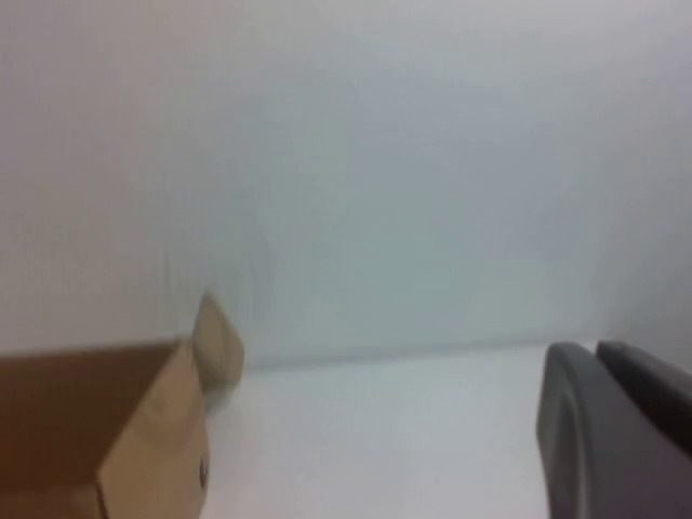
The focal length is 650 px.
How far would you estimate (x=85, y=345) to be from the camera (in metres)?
0.752

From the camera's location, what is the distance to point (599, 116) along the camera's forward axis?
0.673 meters

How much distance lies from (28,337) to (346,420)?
0.394 meters

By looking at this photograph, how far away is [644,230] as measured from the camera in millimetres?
724

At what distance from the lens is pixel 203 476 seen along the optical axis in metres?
0.523

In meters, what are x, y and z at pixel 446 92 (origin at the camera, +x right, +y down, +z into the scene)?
(0.109, -0.175, 0.655)

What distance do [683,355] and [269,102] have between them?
572 millimetres

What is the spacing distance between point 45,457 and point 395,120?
448mm

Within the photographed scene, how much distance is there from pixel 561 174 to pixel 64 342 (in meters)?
0.588

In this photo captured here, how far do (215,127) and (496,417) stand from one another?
1.312 ft

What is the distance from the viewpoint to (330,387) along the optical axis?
70.8 centimetres

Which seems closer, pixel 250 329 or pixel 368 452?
pixel 368 452

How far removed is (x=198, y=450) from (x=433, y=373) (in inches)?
11.53

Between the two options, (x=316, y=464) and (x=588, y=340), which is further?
(x=588, y=340)

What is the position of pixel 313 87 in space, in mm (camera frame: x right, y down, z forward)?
(-24, -180, 653)

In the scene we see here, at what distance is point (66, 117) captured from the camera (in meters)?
0.673

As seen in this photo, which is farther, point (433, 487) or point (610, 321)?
point (610, 321)

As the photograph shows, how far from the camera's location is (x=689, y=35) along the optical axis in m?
0.639

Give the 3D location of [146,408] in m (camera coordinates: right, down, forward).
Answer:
(-0.113, 0.084, 0.387)

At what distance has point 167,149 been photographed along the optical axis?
2.242 feet

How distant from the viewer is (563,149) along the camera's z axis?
27.05 inches
